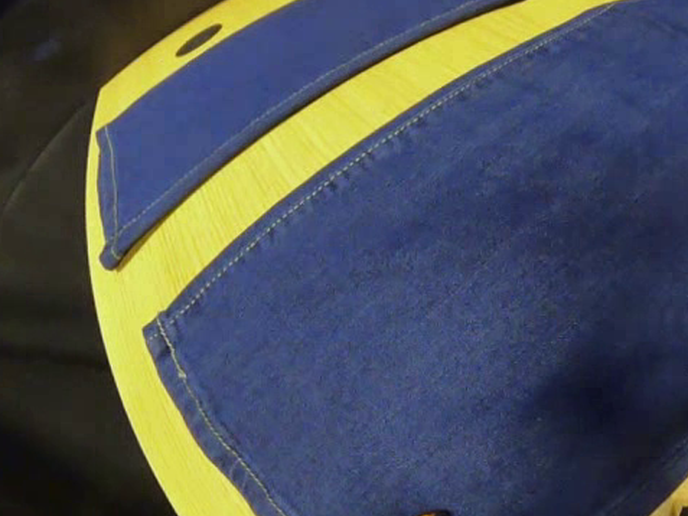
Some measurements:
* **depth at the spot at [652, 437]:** 105 millimeters.
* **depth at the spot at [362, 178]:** 202 millimeters.
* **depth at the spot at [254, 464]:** 165 millimeters.
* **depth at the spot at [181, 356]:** 206 millimeters.
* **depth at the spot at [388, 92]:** 232 millimeters.
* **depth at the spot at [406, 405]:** 146 millimeters.
